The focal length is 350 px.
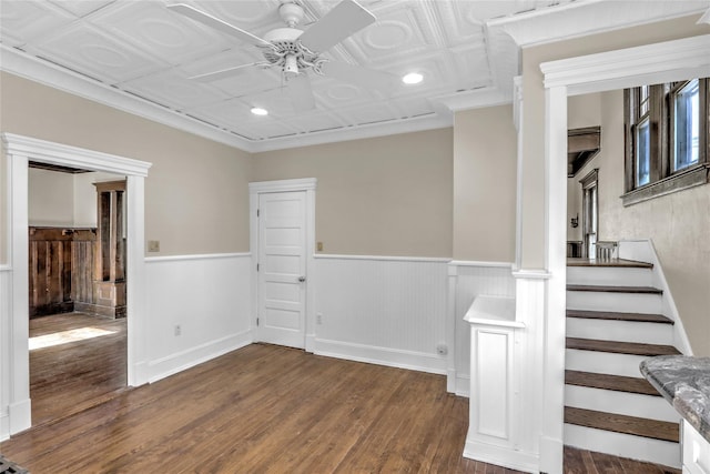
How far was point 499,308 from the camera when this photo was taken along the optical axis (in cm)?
274

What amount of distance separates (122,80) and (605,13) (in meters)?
3.47

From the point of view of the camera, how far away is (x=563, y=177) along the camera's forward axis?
7.06 ft

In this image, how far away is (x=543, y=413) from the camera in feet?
7.14

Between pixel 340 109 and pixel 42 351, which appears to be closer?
pixel 340 109

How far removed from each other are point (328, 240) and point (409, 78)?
2.18 m

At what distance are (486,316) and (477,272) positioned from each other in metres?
0.94

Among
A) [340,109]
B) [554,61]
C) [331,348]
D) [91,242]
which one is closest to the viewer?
[554,61]

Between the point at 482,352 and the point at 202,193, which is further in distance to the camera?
the point at 202,193

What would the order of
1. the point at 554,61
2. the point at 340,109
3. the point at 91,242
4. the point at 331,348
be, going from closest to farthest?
the point at 554,61 < the point at 340,109 < the point at 331,348 < the point at 91,242

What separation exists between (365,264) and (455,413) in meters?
1.84

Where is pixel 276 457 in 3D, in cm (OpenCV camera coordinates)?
(-51, 145, 233)

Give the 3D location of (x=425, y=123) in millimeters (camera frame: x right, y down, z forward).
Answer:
(763, -1225, 3840)

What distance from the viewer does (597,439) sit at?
2.30m

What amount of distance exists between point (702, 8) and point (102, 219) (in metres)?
7.74

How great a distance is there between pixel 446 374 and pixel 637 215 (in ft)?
8.55

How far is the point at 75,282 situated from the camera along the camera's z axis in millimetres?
6531

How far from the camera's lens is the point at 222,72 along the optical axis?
2.12 m

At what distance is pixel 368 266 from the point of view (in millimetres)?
4176

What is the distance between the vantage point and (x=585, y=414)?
240 centimetres

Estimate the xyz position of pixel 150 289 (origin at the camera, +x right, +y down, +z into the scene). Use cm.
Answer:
(-205, 52, 355)

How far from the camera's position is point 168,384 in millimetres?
3465

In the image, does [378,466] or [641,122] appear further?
[641,122]
